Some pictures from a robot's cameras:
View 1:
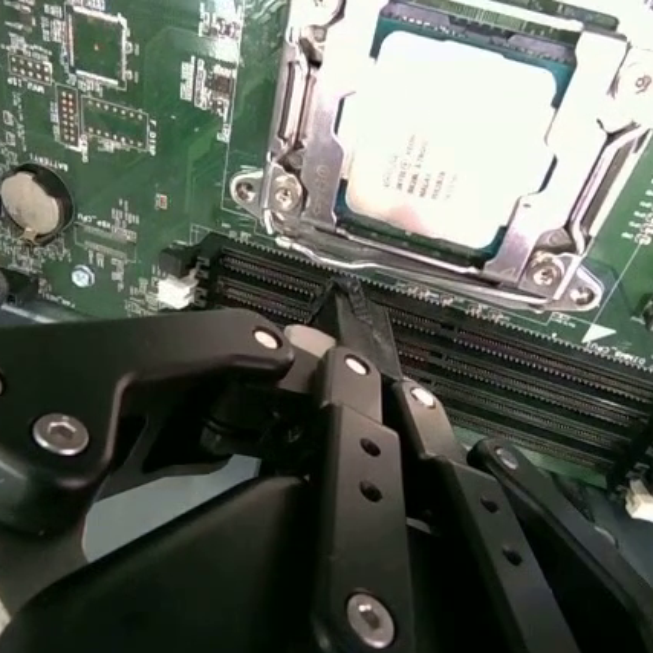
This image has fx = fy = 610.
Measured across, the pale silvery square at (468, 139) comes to 4.9 cm.
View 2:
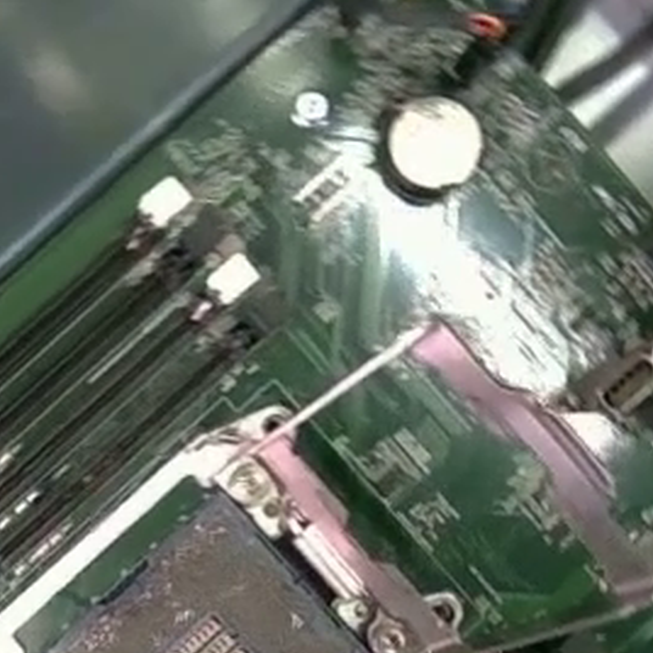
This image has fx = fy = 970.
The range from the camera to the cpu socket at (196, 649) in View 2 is 21.3 cm.
